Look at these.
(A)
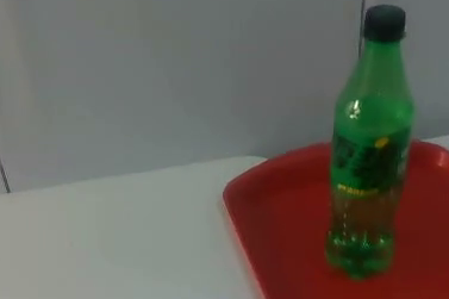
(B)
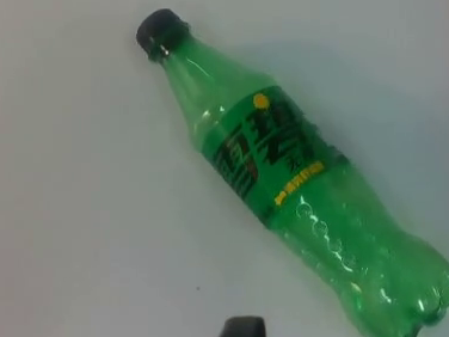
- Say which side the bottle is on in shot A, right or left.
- Right.
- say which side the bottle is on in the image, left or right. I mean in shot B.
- Right.
